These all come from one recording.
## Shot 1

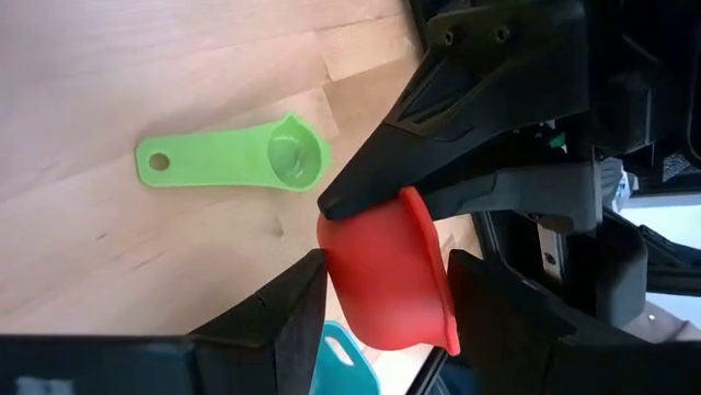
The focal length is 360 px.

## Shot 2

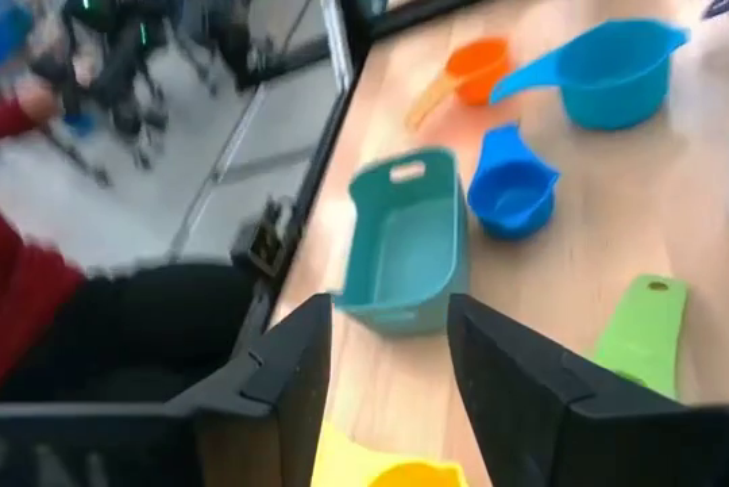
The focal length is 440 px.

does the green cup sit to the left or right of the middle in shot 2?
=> right
